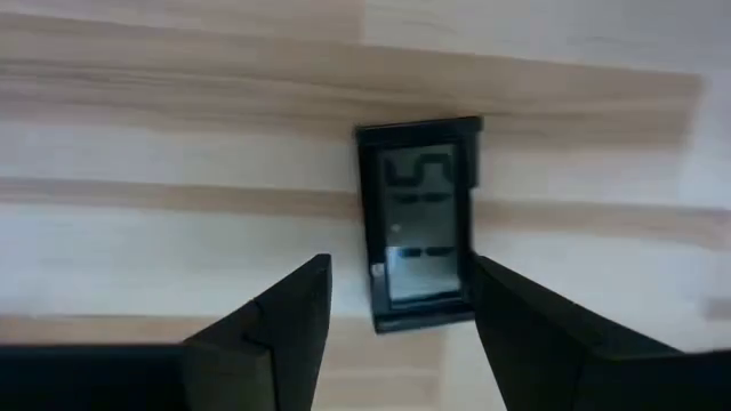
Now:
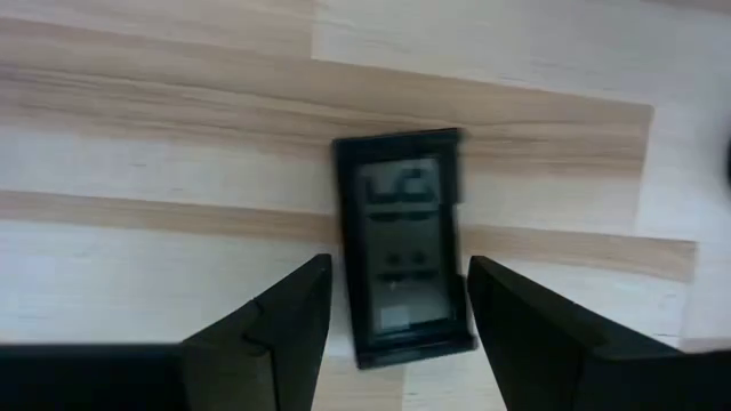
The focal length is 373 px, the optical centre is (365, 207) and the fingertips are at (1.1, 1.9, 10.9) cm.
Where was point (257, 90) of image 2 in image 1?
[295, 77]
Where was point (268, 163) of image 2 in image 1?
[295, 146]
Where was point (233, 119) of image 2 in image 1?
[263, 106]
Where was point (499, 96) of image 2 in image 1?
[539, 73]
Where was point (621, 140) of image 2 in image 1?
[665, 114]
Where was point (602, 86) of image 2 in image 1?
[649, 59]
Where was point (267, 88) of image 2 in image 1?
[306, 74]
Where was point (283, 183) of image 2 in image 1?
[308, 164]
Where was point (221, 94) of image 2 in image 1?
[258, 82]
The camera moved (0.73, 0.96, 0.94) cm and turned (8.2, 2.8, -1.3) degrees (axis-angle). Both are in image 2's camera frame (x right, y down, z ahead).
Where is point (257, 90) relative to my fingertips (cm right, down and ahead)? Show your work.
Match in image 1: (295, 77)
Lens distortion: small
Corrected for the turn = (295, 77) rotated by (-8.2, -2.8, 1.3) degrees = (281, 132)
Shift in y = 132 - 90 = 42 px
Pixels from centre = 132 - 207 = -75 px
Depth = (focal length × move down - pixels from centre × move ahead) / shift = (373 × 0.96 - (-75) × 0.94) / 42 = (358.08 - (-70.5)) / 42 = 428.58 / 42 = 10.2 cm
Right of the camera = (x - centre x) × depth / focal length = (257 - 365) × 10.2 / 373 = -3.0 cm
Down from the camera = (y - centre y) × depth / focal length = (90 - 207) × 10.2 / 373 = -3.2 cm
From the fingertips = (right, down, depth) - fingertips = (-3.0, -3.2, 10.2) - (1.1, 1.9, 10.9) = (-4.1, -5.1, -0.7) cm
Between the fingers? no
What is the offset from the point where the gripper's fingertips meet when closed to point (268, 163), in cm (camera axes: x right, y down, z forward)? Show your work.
Match in image 1: (295, 146)
Lens distortion: small
Corrected for the turn = (295, 146) rotated by (-8.2, -2.8, 1.3) degrees = (278, 198)
Shift in y = 198 - 163 = 35 px
Pixels from centre = 198 - 207 = -9 px
Depth = (focal length × move down - pixels from centre × move ahead) / shift = (373 × 0.96 - (-9) × 0.94) / 35 = (358.08 - (-8.46)) / 35 = 366.54 / 35 = 10.5 cm
Right of the camera = (x - centre x) × depth / focal length = (268 - 365) × 10.5 / 373 = -2.7 cm
Down from the camera = (y - centre y) × depth / focal length = (163 - 207) × 10.5 / 373 = -1.2 cm
From the fingertips = (right, down, depth) - fingertips = (-2.7, -1.2, 10.5) - (1.1, 1.9, 10.9) = (-3.8, -3.1, -0.4) cm
Between the fingers? no
